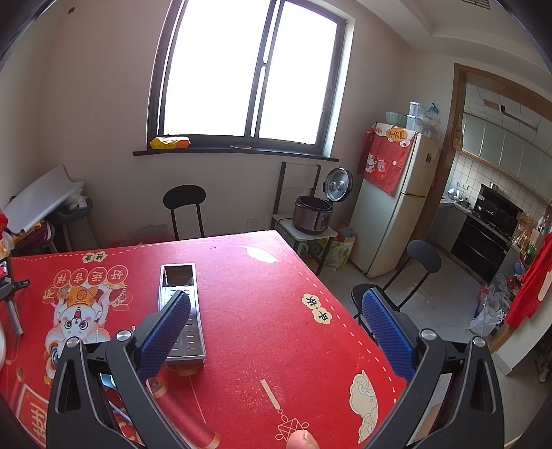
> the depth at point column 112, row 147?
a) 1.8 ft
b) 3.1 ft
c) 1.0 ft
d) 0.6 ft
b
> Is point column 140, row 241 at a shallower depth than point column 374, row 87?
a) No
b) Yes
b
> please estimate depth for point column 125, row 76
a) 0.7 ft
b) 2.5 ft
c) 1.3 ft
b
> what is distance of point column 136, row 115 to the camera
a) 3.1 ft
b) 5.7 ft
a
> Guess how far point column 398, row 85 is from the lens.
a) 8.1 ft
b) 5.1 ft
b
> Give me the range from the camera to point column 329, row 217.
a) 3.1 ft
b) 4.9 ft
b
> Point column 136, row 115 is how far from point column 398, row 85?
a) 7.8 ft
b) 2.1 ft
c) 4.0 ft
a
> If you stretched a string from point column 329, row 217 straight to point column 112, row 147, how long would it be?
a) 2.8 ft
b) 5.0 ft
b
